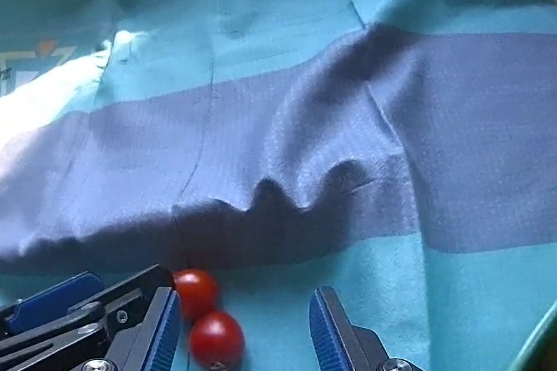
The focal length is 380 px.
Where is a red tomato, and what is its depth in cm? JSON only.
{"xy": [216, 342], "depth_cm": 16.8}
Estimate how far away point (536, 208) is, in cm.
16.4
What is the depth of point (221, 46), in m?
0.30
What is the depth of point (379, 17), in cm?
23.3
